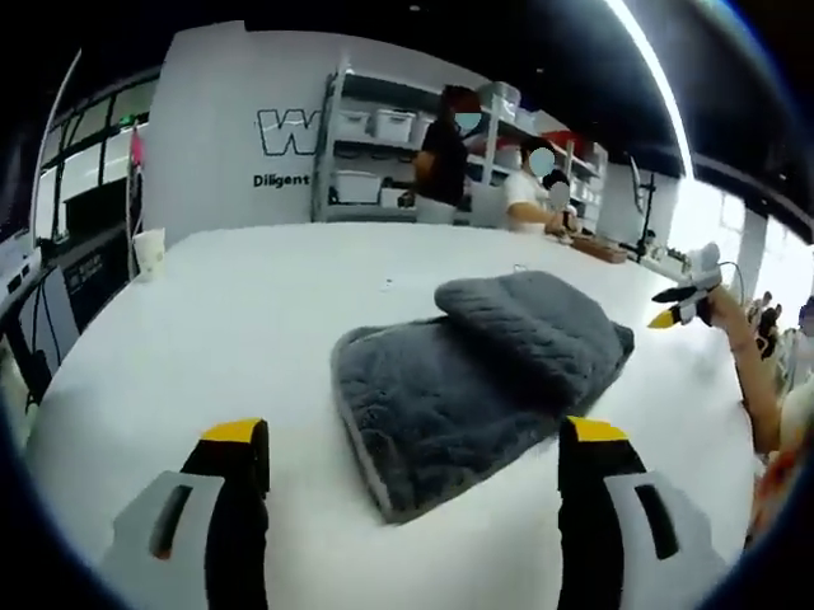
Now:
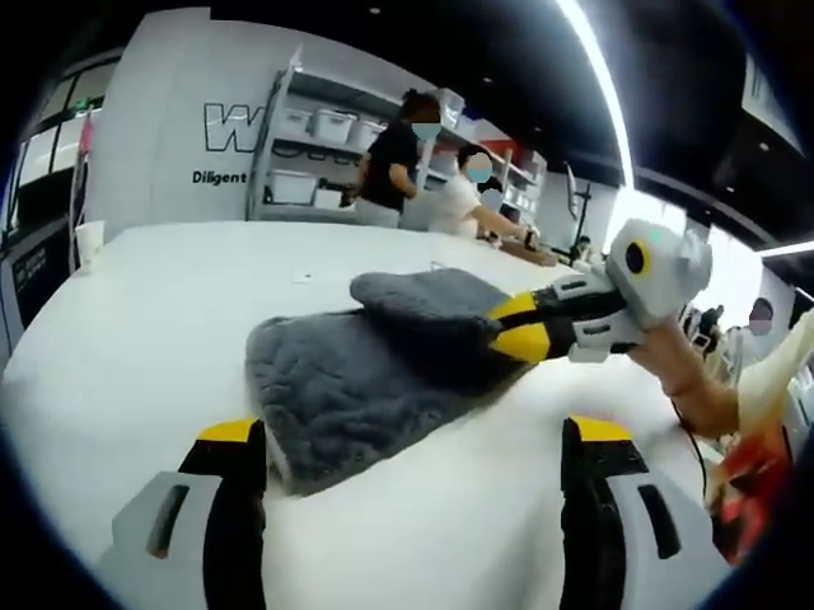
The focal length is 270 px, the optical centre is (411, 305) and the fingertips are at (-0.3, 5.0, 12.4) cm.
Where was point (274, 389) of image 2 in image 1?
[371, 410]
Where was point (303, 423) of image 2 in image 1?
[402, 448]
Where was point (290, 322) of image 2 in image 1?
[380, 334]
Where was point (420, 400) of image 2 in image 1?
[517, 420]
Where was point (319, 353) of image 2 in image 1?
[413, 369]
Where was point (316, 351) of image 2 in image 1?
[409, 366]
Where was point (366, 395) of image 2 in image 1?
[464, 415]
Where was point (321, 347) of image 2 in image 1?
[414, 361]
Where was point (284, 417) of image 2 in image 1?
[383, 441]
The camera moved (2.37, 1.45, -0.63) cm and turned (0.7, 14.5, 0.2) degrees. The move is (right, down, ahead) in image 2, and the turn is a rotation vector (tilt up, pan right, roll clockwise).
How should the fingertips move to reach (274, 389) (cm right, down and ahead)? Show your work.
Match in image 1: (371, 410)
Lens distortion: too large to triangulate
Estimated depth: about 15.1 cm
Right of the camera: about -8.8 cm
Down from the camera: about 5.4 cm
Offset = (right, down, depth) - fingertips = (-8.8, 5.4, 15.1) - (-0.3, 5.0, 12.4) = (-8.5, 0.4, 2.7) cm
Is that point where the fingertips would close? no
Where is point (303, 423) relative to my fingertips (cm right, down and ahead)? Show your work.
Match in image 1: (402, 448)
Lens distortion: large, but it mostly cancels out here
Without the rotation = (402, 448) rotated by (-0.7, -14.5, -0.2) degrees = (332, 459)
Shift in y = 459 - 423 = 36 px
Pixels from centre = 459 - 305 = 154 px
Depth = (focal length * move down - pixels from centre * move ahead) / shift = (270 * 1.45 - 154 * (-0.63)) / 36 = (391.5 - (-97.02)) / 36 = 488.52 / 36 = 13.6 cm
Right of the camera: about -6.3 cm
Down from the camera: about 6.9 cm
Offset = (right, down, depth) - fingertips = (-6.3, 6.9, 13.6) - (-0.3, 5.0, 12.4) = (-6.0, 1.9, 1.2) cm
Is that point where the fingertips would close? no
